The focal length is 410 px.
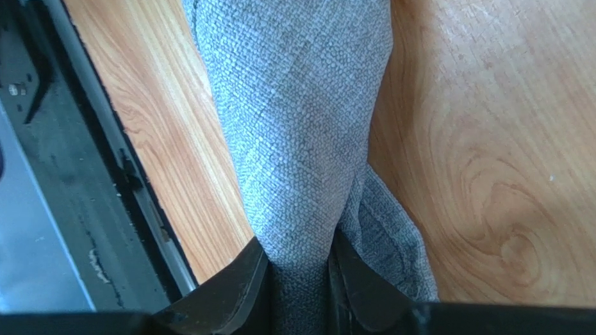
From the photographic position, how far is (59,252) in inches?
13.89

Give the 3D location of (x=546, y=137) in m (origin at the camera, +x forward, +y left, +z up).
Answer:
(0.103, -0.062, 0.007)

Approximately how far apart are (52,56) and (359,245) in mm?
248

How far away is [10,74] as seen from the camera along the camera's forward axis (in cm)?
30.3

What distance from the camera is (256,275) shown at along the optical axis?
0.10m

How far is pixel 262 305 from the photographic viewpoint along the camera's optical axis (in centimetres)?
8.0

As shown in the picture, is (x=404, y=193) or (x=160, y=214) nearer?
(x=404, y=193)

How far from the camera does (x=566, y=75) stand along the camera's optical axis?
0.10 meters

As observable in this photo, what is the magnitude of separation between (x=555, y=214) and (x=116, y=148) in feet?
0.80

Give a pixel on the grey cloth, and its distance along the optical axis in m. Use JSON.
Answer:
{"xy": [309, 105], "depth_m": 0.102}

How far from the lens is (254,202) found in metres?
0.11

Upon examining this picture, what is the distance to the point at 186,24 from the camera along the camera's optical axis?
182 mm

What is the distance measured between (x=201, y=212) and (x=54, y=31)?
6.61 inches

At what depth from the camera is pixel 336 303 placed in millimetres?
81

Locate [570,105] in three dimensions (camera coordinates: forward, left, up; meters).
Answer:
(0.099, -0.065, 0.015)

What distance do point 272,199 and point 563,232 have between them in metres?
0.08

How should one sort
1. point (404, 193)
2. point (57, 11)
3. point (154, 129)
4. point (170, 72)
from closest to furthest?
point (404, 193), point (170, 72), point (154, 129), point (57, 11)

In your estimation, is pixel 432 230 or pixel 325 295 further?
pixel 432 230
